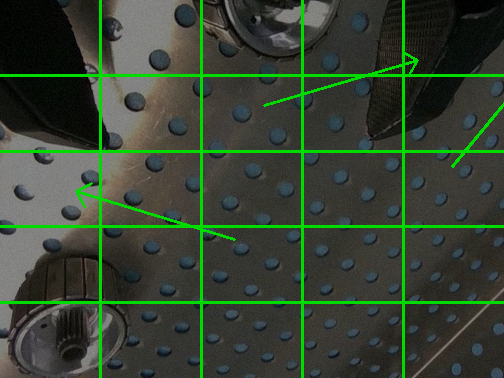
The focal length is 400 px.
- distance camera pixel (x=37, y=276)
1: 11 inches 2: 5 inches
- 2
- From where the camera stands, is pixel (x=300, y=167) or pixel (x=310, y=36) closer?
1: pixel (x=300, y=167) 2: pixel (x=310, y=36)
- 2
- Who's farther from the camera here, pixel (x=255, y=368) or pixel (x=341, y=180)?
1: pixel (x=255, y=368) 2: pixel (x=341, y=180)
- 1
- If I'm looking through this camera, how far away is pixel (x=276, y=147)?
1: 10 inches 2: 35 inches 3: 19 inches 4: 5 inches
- 4
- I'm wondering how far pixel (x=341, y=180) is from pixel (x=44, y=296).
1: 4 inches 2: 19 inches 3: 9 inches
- 1
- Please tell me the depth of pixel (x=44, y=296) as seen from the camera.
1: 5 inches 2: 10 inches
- 1
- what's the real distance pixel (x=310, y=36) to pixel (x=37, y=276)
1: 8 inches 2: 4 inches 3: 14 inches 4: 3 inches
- 2
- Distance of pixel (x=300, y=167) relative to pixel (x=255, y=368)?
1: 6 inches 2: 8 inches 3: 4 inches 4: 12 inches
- 3
